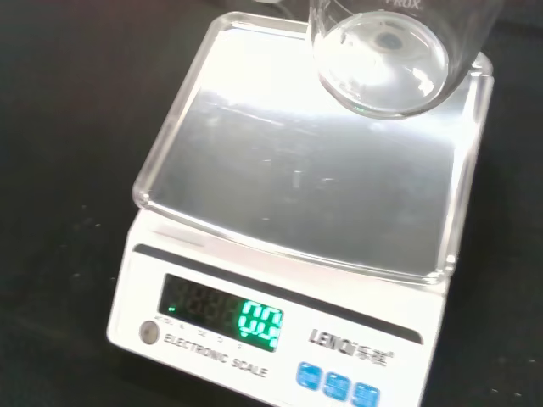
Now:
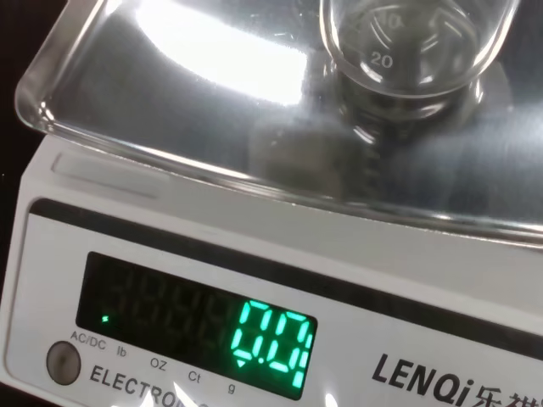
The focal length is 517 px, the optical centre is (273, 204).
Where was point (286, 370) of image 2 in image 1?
[267, 338]
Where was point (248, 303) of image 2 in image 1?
[249, 303]
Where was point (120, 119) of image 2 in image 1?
[185, 205]
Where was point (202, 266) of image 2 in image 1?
[225, 283]
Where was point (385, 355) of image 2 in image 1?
[316, 329]
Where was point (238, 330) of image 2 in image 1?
[243, 316]
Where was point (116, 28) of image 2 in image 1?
[182, 152]
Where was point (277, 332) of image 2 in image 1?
[263, 318]
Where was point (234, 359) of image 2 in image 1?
[240, 331]
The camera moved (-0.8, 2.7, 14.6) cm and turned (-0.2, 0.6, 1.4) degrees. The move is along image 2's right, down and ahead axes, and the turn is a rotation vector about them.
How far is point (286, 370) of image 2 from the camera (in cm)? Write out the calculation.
Match in image 1: (267, 338)
Lens distortion: small
Without the rotation = (267, 338) rotated by (0.2, -0.6, -1.4) degrees = (265, 336)
Disparity in y = 336 − 370 = -34 px
Pixels from centre = 336 − 204 = 132 px
Depth = (focal length × move down − pixels from centre × move ahead) ÷ disparity = (517 × 2.7 − 132 × 14.6) ÷ (-34) = (1395.9 − 1927.2) ÷ (-34) = -531.3 ÷ (-34) = 15.6 cm
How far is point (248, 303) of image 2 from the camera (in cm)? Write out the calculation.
Match in image 1: (249, 303)
Lens distortion: small
Without the rotation = (249, 303) rotated by (0.2, -0.6, -1.4) degrees = (246, 302)
Disparity in x = 246 − 248 = -2 px, too small to triangulate
Estimated depth ≈ 15.4 cm
